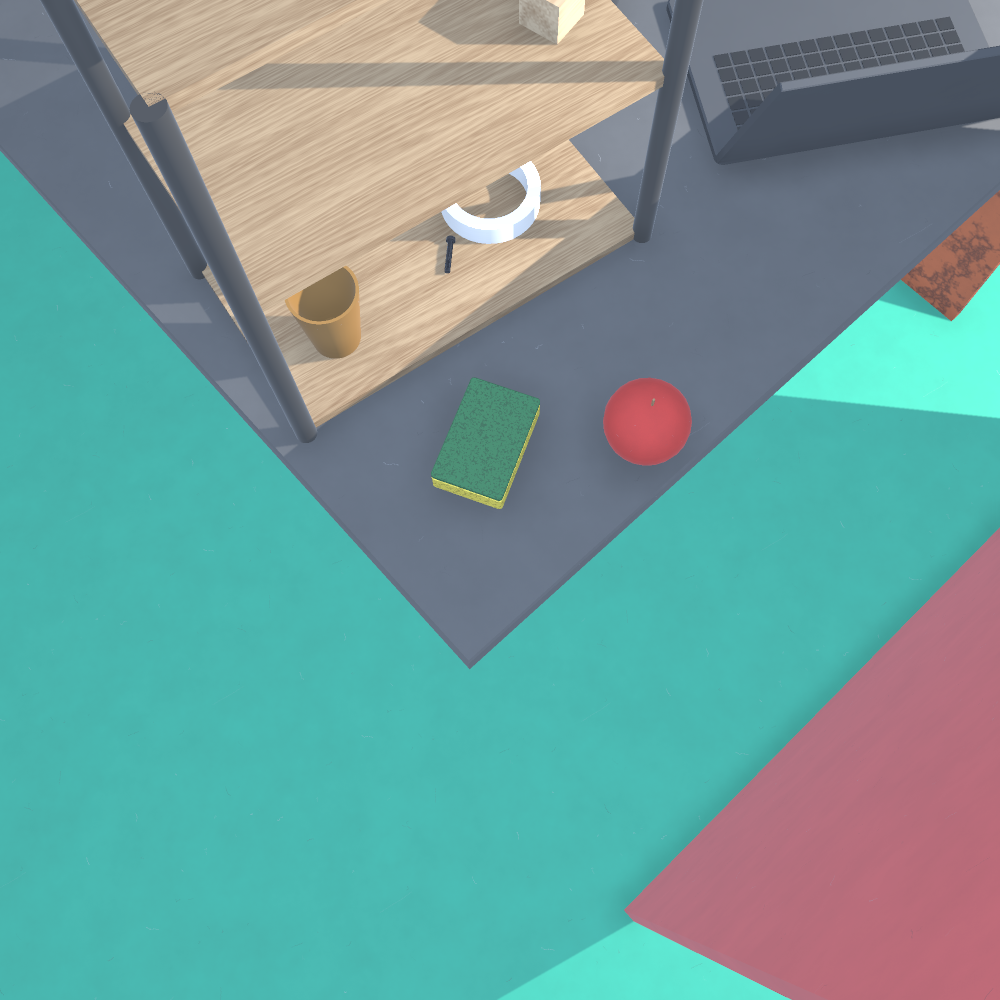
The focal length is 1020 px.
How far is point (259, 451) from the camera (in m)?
1.672
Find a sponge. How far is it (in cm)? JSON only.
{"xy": [486, 442], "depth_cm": 92.5}
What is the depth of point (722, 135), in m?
1.055
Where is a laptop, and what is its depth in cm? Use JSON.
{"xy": [831, 43], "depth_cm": 109.2}
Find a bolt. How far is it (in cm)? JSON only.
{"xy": [449, 253], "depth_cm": 100.5}
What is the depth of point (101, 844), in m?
1.470
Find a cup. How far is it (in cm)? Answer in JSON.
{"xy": [329, 306], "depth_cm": 97.2}
